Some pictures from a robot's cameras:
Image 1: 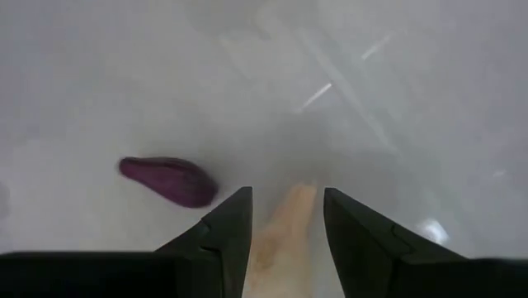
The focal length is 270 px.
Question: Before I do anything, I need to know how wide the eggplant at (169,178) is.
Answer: About 22 millimeters

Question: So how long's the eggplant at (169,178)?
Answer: About 51 millimeters

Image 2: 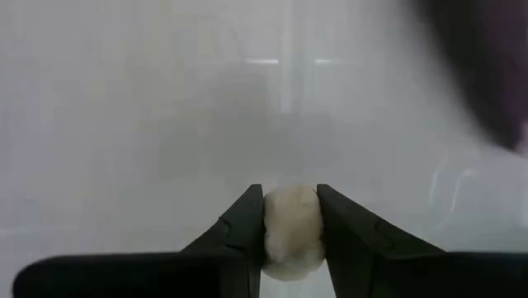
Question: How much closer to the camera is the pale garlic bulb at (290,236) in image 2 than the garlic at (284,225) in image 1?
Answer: 71 millimeters

